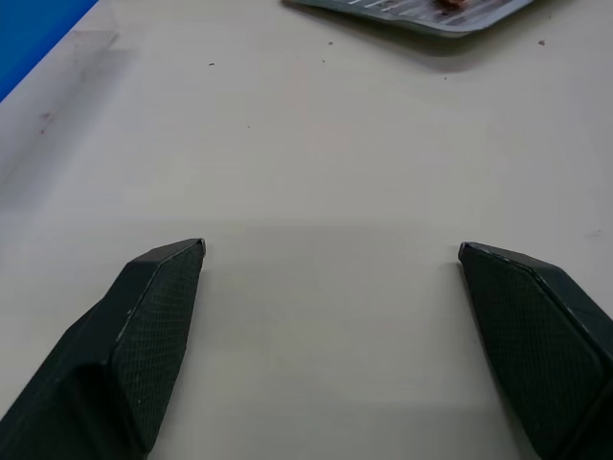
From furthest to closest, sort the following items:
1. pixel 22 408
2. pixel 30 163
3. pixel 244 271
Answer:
pixel 30 163 → pixel 244 271 → pixel 22 408

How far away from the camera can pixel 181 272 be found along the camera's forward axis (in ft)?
0.272

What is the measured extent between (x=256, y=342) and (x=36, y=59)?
11.8 cm

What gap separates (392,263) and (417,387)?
0.033 metres

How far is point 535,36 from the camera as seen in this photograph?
18.0 cm

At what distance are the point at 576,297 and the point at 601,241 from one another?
0.057 m

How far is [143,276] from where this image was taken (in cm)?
7.0

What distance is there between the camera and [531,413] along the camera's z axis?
7.0cm

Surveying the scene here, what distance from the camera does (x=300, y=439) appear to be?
0.080m

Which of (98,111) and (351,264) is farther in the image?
(98,111)

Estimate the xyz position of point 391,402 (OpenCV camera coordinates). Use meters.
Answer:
(0.020, 0.038, 0.085)

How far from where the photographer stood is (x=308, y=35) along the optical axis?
19.9cm

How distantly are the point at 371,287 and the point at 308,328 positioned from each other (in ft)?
0.066

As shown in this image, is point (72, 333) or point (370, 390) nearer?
point (72, 333)

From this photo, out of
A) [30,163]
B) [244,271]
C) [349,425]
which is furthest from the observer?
[30,163]

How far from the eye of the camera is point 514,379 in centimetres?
7.5

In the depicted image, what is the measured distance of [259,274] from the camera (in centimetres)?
10.5

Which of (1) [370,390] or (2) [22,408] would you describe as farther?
(1) [370,390]

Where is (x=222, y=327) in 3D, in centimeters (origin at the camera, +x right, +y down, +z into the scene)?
(-2.0, 2.3, 9.6)

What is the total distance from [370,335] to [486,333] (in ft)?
0.087

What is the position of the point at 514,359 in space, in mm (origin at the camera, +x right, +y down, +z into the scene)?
(43, 25, 75)

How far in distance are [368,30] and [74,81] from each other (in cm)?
14.8

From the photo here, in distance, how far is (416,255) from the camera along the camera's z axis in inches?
4.22
